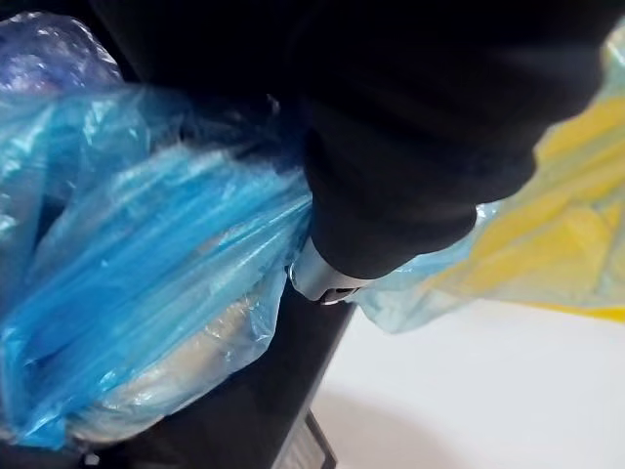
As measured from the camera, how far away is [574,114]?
4.8cm

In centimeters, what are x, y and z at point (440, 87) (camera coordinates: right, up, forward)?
(1.9, 2.4, 4.6)

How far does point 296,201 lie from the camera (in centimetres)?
8.8

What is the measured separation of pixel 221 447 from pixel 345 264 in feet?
0.373

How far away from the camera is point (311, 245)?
8.6cm

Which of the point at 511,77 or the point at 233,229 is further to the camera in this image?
the point at 233,229

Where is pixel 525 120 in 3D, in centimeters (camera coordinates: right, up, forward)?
(3.2, 1.9, 4.7)

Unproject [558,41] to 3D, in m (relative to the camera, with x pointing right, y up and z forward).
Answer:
(0.031, 0.026, 0.038)

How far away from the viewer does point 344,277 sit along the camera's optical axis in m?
0.087

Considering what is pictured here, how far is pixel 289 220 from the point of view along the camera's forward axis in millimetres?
89

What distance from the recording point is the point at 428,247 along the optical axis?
0.243 feet

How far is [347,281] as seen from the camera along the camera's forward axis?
89 millimetres

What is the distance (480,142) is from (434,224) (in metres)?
0.022

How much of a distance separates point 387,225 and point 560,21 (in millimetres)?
43

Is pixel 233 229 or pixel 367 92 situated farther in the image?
pixel 233 229

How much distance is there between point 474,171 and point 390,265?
0.033m

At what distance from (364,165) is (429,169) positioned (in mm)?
13

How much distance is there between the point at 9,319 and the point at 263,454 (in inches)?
4.37

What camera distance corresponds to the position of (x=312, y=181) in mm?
72

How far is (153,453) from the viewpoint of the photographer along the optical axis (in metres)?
0.129
